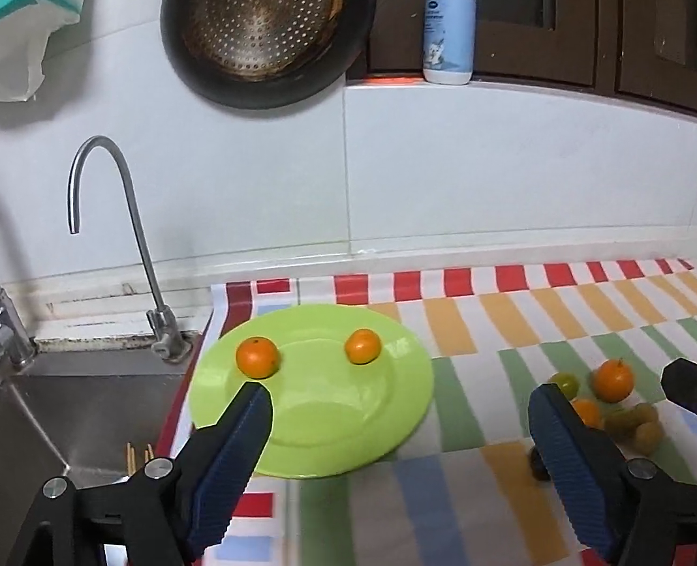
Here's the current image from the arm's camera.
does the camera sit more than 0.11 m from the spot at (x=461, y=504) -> Yes
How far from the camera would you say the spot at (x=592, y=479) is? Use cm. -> About 6.2 cm
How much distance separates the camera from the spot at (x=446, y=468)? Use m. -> About 0.273 m
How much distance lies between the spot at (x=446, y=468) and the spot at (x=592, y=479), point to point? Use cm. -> About 23.5 cm
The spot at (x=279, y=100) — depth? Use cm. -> About 39.0 cm
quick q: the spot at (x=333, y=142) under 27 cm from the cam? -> No
